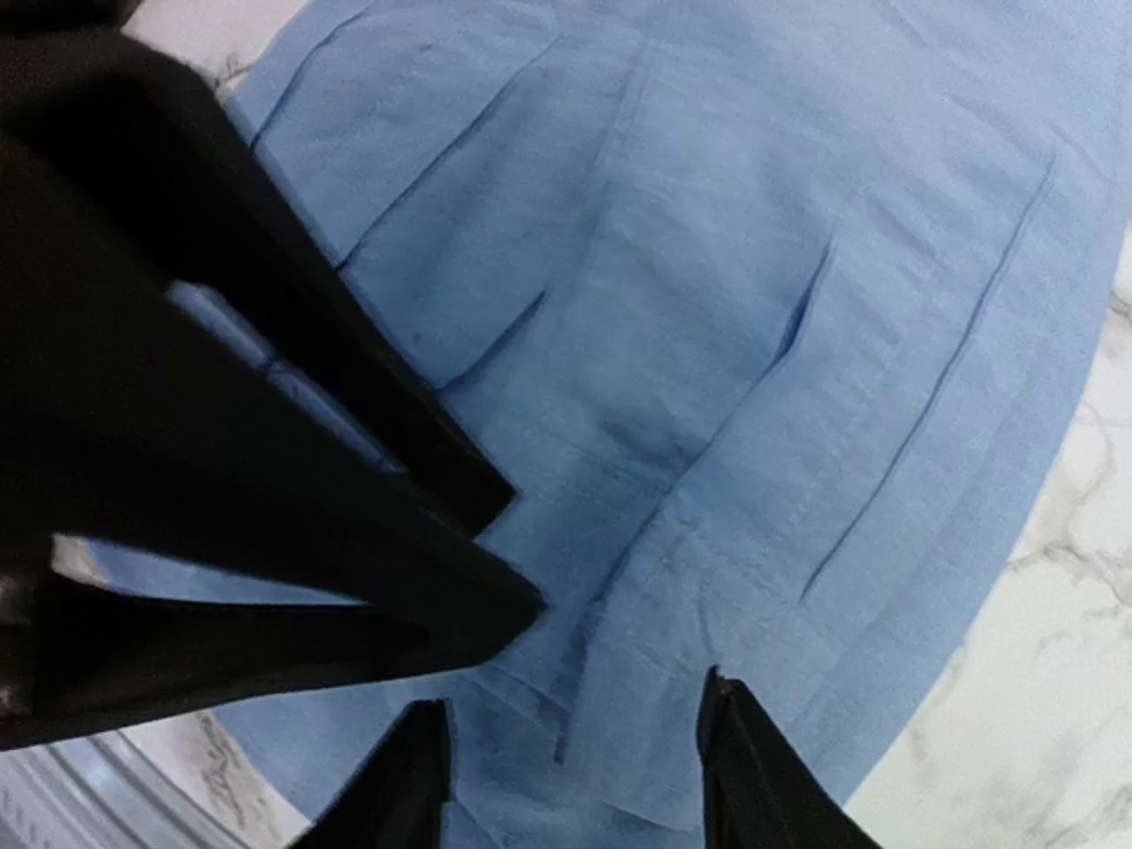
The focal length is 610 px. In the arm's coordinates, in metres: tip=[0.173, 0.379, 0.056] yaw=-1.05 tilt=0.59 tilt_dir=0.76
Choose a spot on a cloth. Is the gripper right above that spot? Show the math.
Cloth: at (749, 273)
Going straight down, the gripper lands at: (582, 670)
Error right in the picture ≈ 0.040 m
Error up in the picture ≈ 0.090 m
Picture right, in the arm's axes = (cos(yaw), sin(yaw)) = (cos(-1.05), sin(-1.05)) = (0.498, -0.867)
Picture up, in the arm's axes = (-sin(yaw), cos(yaw)) = (0.867, 0.498)
Move = error right · picture right + error up · picture up = 0.040 · (0.498, -0.867) + 0.090 · (0.867, 0.498) = (0.098, 0.010) m
Goal = tip + move = (0.173, 0.379) + (0.098, 0.010) = (0.271, 0.389) m
Distance to move = √(0.098² + 0.010²) = 0.099 m
Lined up (within 0.02 m)? 0.099 ≥ 0.02, so no
